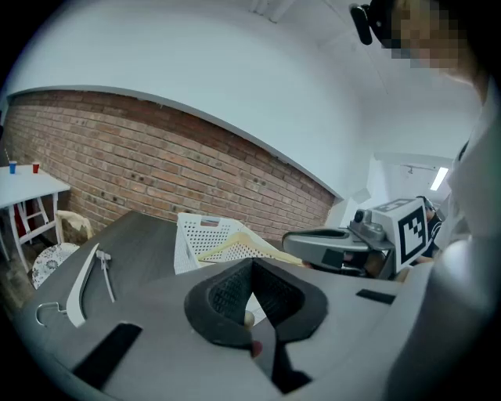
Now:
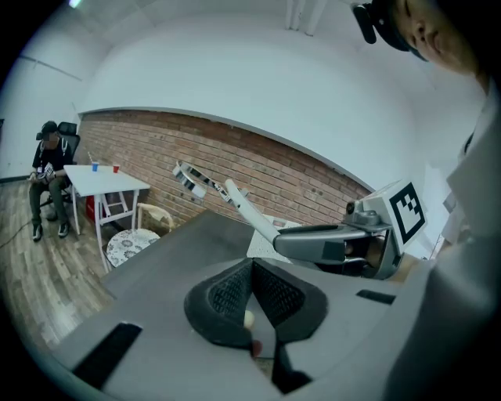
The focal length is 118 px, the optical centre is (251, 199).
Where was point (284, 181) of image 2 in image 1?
[222, 170]
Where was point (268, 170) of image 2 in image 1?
[203, 157]
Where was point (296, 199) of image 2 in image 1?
[236, 190]
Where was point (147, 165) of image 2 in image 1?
[68, 160]
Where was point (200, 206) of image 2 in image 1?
[124, 207]
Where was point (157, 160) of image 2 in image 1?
[77, 153]
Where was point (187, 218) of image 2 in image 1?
[111, 223]
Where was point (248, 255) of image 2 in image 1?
[175, 267]
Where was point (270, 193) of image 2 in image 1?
[205, 184]
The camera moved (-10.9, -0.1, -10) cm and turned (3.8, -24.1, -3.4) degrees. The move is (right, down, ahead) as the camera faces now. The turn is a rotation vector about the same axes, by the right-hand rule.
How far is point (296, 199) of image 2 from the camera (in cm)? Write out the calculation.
Same point in image 1: (236, 190)
Lens distortion: small
Without the rotation = (236, 190) rotated by (-3.8, 24.1, 3.4) degrees = (287, 198)
Shift in x = 287 - 296 = -9 px, too small to triangulate
Depth by eye ~ 90.2 cm
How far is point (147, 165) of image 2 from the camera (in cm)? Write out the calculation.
Same point in image 1: (68, 160)
Lens distortion: too large to triangulate
Depth by eye ~ 87.5 cm
